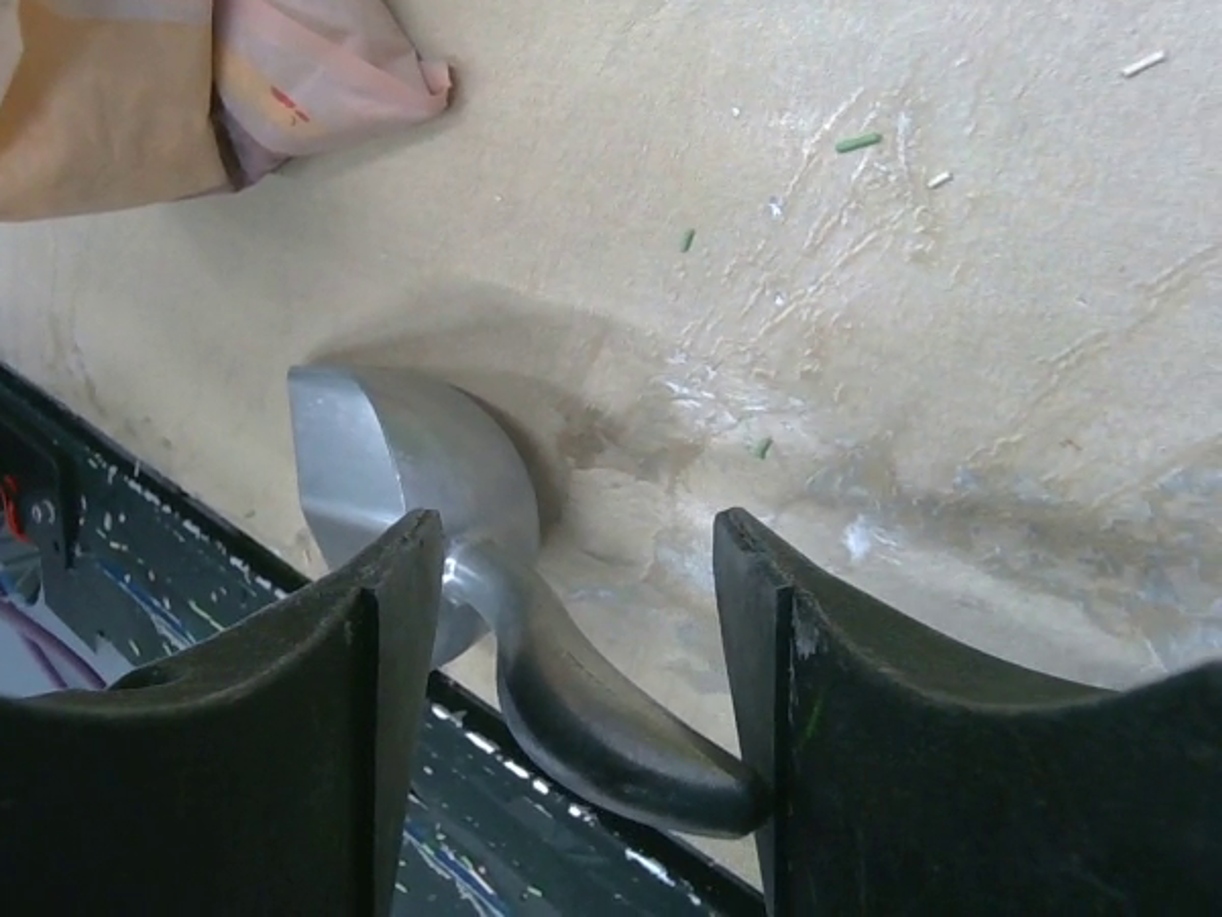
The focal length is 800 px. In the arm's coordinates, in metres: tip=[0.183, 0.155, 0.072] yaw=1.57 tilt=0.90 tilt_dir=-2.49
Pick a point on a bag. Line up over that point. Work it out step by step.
Bag: pixel (102, 72)
Spot straight below the gripper: (729, 459)
Offset right in the picture ≈ -0.133 m
Offset up in the picture ≈ 0.094 m
Picture right, in the arm's axes = (cos(yaw), sin(yaw)) = (cos(1.57), sin(1.57)) = (0.001, 1.000)
Picture up, in the arm's axes = (-sin(yaw), cos(yaw)) = (-1.000, 0.001)
Move = offset right × picture right + offset up × picture up = -0.133 × (0.001, 1.000) + 0.094 × (-1.000, 0.001) = (-0.094, -0.133) m
Target = tip + move = (0.183, 0.155) + (-0.094, -0.133) = (0.089, 0.022) m
Distance to move = √((-0.094)² + (-0.133)²) = 0.163 m
Lined up before moving (within 0.02 m)? 0.163 ≥ 0.02, so no
